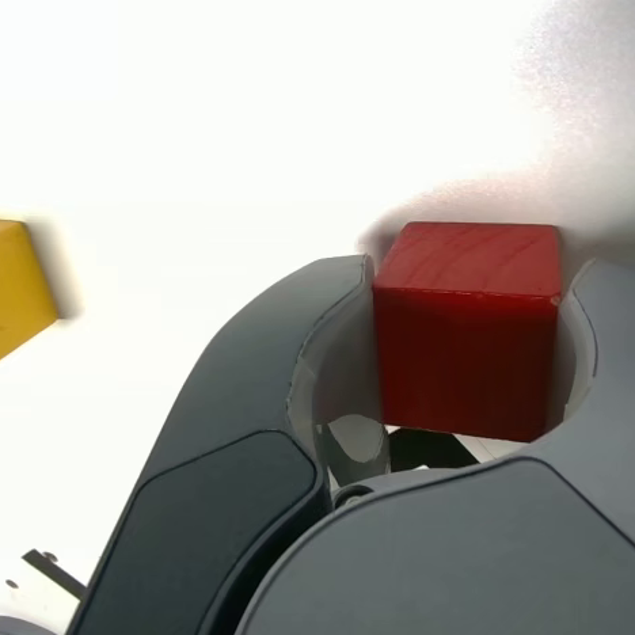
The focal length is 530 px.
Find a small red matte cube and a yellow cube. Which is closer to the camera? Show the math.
Small red matte cube: at (464, 292), depth ≈ 10.9 cm
Yellow cube: at (0, 303), depth ≈ 17.7 cm
Comparison: 10.9 < 17.7
Closer to the camera: small red matte cube
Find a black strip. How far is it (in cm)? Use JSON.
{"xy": [35, 559], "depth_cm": 31.2}
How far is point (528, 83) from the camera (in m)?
0.12
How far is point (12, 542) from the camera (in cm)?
30.8
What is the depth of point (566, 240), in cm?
14.0
